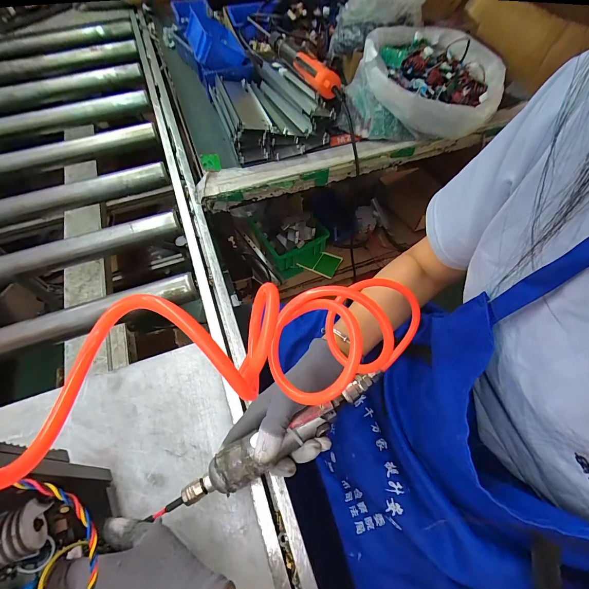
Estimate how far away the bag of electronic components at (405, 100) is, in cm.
63.2
